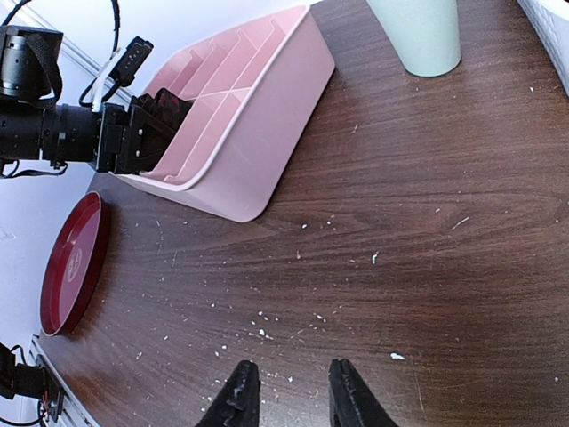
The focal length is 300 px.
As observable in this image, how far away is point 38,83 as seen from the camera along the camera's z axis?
178mm

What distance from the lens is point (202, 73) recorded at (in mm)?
406

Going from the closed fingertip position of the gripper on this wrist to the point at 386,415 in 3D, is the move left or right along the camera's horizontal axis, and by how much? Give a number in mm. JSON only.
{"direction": "right", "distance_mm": 22}

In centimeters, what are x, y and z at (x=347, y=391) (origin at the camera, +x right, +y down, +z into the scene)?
(1.6, 4.9, 7.0)

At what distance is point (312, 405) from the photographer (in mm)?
173

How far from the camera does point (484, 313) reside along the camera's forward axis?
0.145 m

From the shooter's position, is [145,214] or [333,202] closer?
[333,202]

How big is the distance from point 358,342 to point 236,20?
618 mm

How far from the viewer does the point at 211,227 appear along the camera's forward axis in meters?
0.307

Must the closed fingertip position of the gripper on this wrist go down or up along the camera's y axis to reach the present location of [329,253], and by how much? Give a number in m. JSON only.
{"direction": "up", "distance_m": 0.024}

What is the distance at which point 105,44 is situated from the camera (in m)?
0.622

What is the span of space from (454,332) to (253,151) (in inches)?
7.71

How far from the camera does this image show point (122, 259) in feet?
1.272

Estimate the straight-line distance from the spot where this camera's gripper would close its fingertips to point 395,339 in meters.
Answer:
0.102

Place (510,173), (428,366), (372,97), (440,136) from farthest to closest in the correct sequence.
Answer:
(372,97) > (440,136) > (510,173) > (428,366)

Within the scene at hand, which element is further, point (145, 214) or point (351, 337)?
point (145, 214)

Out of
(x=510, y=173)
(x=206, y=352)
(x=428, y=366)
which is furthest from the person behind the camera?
(x=206, y=352)

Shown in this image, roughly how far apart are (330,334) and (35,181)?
0.777 metres

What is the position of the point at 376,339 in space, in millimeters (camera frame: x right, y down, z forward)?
(56, 81, 174)

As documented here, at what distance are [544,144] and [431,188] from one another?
9.7 centimetres

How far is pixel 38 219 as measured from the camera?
0.574 metres

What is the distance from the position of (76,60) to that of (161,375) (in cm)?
86.6

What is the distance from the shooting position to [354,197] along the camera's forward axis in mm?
231

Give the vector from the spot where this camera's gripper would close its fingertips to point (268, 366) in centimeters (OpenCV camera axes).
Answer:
(-1.7, 6.0, 11.2)

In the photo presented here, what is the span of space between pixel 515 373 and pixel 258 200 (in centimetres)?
23.1

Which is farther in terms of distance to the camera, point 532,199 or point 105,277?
point 105,277

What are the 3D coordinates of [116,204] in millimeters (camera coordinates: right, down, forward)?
(-311, -13, 485)
